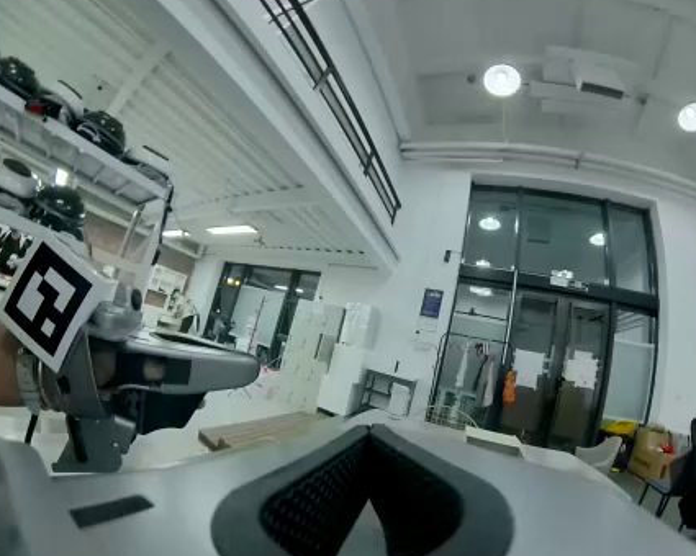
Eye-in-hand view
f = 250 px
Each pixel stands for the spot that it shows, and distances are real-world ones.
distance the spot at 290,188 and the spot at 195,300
491.9 cm
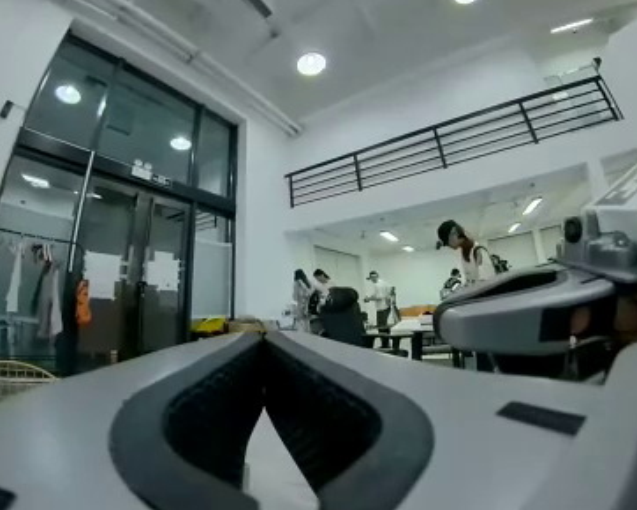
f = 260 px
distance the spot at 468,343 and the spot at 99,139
392.7 cm
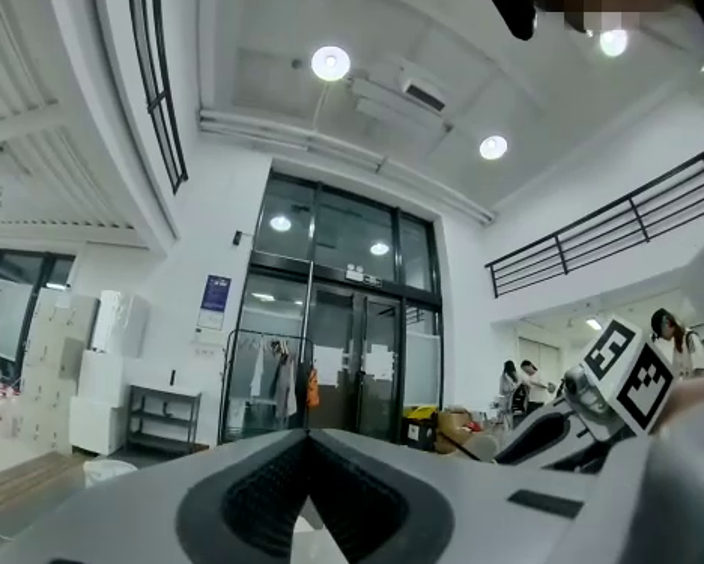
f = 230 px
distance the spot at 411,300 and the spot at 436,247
140.5 cm
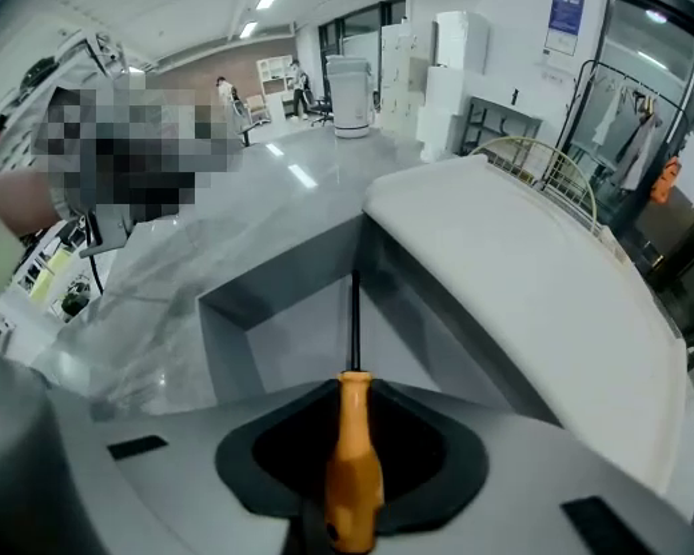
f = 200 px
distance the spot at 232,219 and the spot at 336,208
14.7 cm
